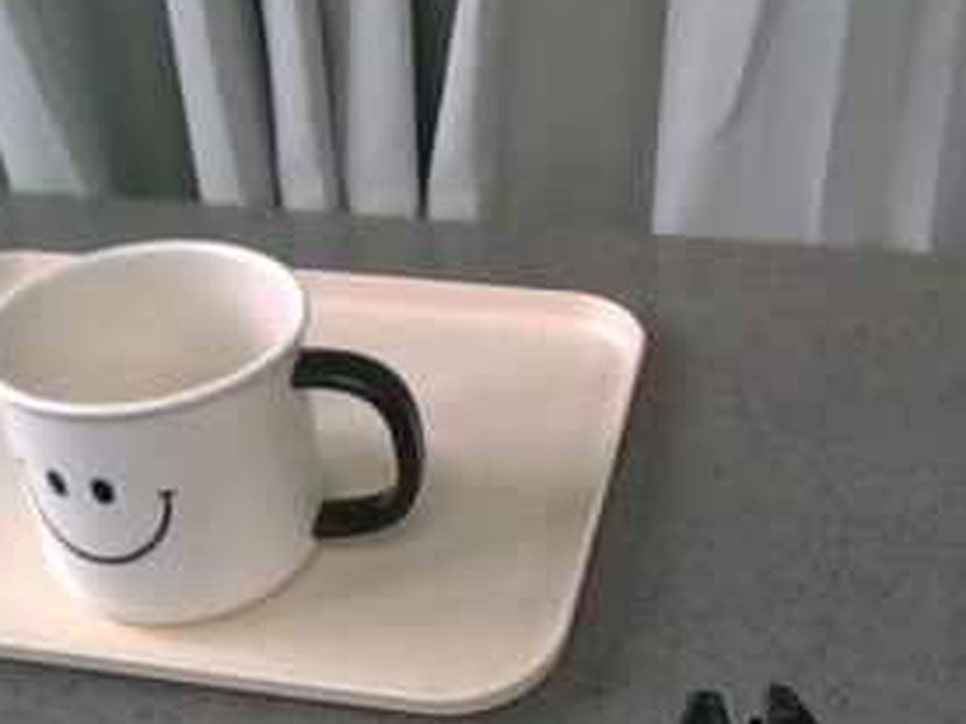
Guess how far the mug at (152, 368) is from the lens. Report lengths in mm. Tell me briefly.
Seen from the camera, the mug at (152, 368) lies at a depth of 459 millimeters.
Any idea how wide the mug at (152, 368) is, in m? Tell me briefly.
The real-world width of the mug at (152, 368) is close to 0.103 meters.
